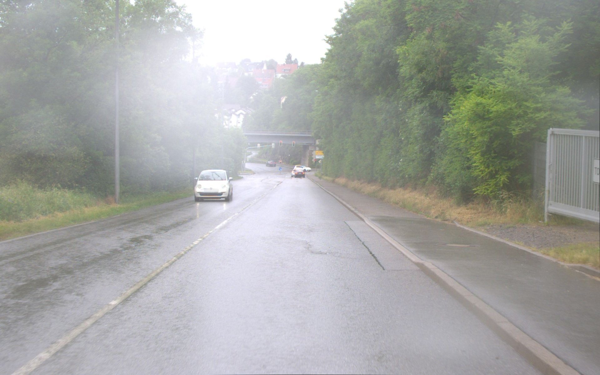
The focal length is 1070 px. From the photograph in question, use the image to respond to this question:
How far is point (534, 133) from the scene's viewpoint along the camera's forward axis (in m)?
29.3

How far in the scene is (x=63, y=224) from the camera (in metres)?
26.7

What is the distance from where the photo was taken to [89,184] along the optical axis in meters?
41.4

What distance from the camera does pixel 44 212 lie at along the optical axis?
28.7 m

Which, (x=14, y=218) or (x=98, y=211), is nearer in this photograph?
(x=14, y=218)

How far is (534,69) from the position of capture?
2863 centimetres

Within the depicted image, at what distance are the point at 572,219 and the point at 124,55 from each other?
19.5m

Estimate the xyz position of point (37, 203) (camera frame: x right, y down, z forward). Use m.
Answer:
(-6.89, 0.52, 28.30)

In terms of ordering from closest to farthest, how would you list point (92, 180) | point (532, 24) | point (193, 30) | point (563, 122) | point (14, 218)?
point (14, 218) → point (563, 122) → point (532, 24) → point (92, 180) → point (193, 30)

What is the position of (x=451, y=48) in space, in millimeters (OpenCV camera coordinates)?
(5334, -4668, 37221)

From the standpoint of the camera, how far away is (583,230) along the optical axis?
23567 millimetres

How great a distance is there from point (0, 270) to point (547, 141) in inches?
697

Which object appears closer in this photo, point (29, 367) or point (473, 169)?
point (29, 367)

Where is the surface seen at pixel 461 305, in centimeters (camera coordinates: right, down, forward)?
(180, 133, 1180)

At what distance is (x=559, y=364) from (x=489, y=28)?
24.7 meters

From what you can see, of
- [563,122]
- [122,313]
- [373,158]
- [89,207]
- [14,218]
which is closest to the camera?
[122,313]

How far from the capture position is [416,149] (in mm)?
46220

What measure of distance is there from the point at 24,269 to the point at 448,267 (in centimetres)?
601

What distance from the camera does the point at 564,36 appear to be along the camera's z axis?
27.9 metres

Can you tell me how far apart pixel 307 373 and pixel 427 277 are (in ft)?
22.7

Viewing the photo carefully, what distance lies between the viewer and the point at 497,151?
28.6 metres

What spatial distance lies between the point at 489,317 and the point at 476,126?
19.3 metres

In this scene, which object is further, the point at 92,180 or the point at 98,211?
the point at 92,180
